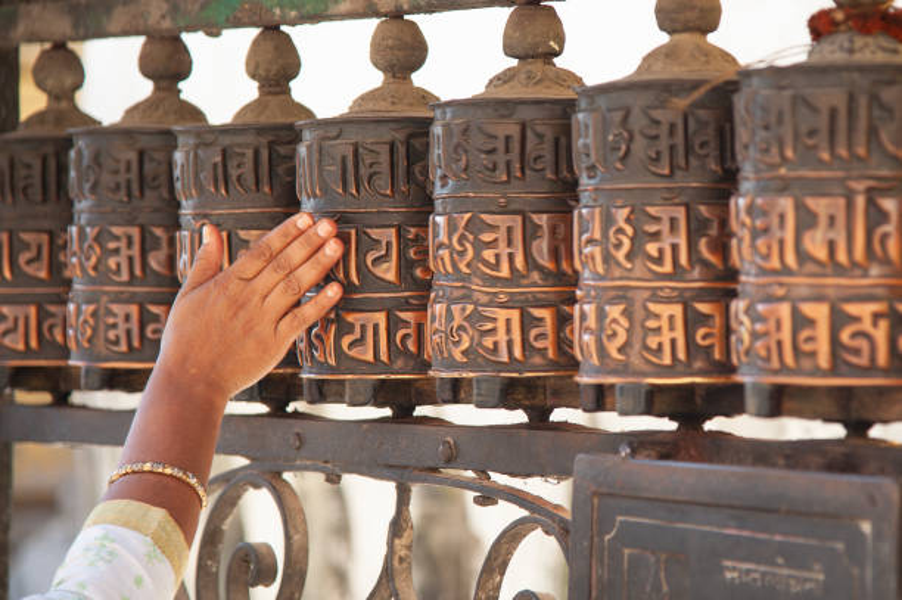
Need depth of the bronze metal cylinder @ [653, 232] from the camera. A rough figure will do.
Approximately 6 feet.
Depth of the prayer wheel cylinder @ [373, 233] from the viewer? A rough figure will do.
Somewhere near 6 feet.
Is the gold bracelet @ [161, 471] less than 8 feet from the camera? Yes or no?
Yes.
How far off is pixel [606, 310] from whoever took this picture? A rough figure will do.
Around 6 feet.
